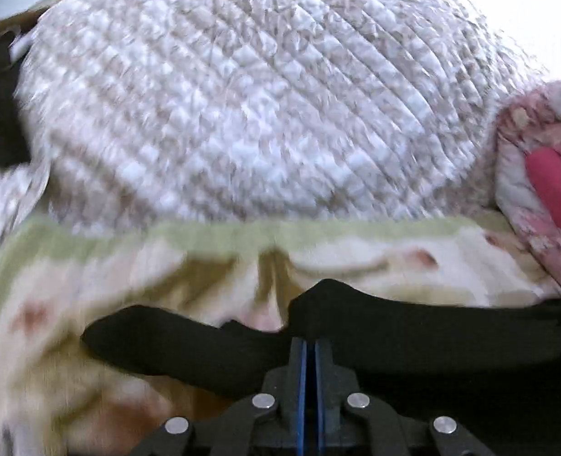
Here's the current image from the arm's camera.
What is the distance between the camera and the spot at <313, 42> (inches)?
About 14.0in.
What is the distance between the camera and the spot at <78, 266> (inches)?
About 11.4in.
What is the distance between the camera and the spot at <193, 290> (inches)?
About 11.3in.
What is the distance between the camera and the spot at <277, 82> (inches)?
About 14.9in.
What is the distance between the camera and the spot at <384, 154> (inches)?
About 16.0in.
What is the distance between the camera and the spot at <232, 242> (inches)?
About 13.9in.
